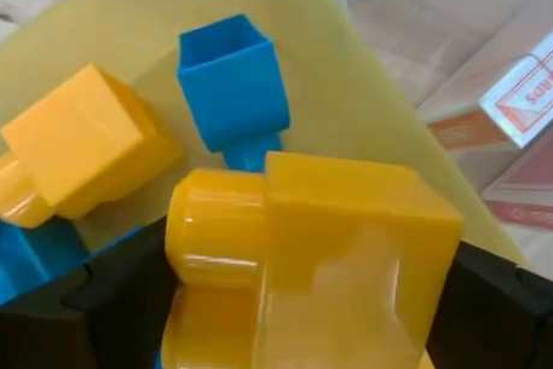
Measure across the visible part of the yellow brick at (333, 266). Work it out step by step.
Physical size ≈ 5.7 cm
Edges: (172, 266), (449, 266)
Size in the image = 449 - 172 = 277 px
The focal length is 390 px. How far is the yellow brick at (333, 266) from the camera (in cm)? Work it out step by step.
Distance from the camera = focal length * physical size / size in the image = 390 * 5.7 / 277 = 8.0 cm
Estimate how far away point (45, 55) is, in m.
0.19
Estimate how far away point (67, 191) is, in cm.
12.5
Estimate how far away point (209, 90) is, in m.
0.13
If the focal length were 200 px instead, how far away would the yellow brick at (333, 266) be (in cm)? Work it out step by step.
Distance from the camera = focal length * physical size / size in the image = 200 * 5.7 / 277 = 4.1 cm
